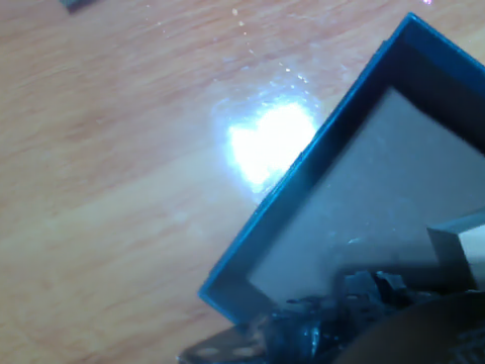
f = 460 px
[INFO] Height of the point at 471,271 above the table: 5.7 centimeters.
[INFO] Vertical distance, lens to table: 26.6 centimeters.
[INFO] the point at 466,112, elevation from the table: 1.6 centimeters.
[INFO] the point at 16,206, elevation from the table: 0.0 centimeters.
